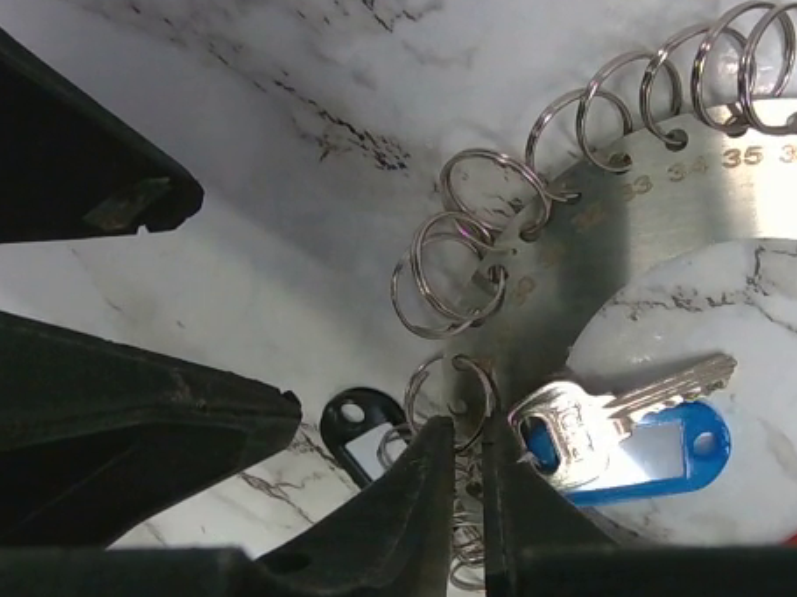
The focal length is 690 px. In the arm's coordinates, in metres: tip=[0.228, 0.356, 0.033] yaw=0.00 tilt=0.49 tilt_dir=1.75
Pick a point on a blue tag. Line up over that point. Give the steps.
Blue tag: pixel (675, 452)
Where the gripper would land: (474, 403)
Offset right in the image ≈ 0.048 m
Offset up in the image ≈ -0.013 m
Image right, in the arm's axes = (cos(yaw), sin(yaw)) = (cos(0.00), sin(0.00)) = (1.000, 0.000)
Image up, in the arm's axes = (-sin(yaw), cos(yaw)) = (0.000, 1.000)
Move = offset right * image right + offset up * image up = 0.048 * (1.000, 0.000) + (-0.013) * (0.000, 1.000) = (0.048, -0.013) m
New position = tip + move = (0.228, 0.356) + (0.048, -0.013) = (0.276, 0.343) m
Length of the move = sqrt(0.048^2 + (-0.013)^2) = 0.050 m
Already lined up (within 0.02 m)? 0.050 >= 0.02, so no
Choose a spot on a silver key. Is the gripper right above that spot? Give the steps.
Silver key: pixel (585, 424)
Where the gripper would land: (474, 403)
Offset right in the image ≈ 0.026 m
Offset up in the image ≈ -0.003 m
Image right, in the arm's axes = (cos(yaw), sin(yaw)) = (cos(0.00), sin(0.00)) = (1.000, 0.000)
Image up, in the arm's axes = (-sin(yaw), cos(yaw)) = (0.000, 1.000)
Move = offset right * image right + offset up * image up = 0.026 * (1.000, 0.000) + (-0.003) * (0.000, 1.000) = (0.026, -0.003) m
New position = tip + move = (0.228, 0.356) + (0.026, -0.003) = (0.254, 0.353) m
Length of the move = sqrt(0.026^2 + (-0.003)^2) = 0.026 m
Lined up (within 0.02 m)? 0.026 >= 0.02, so no
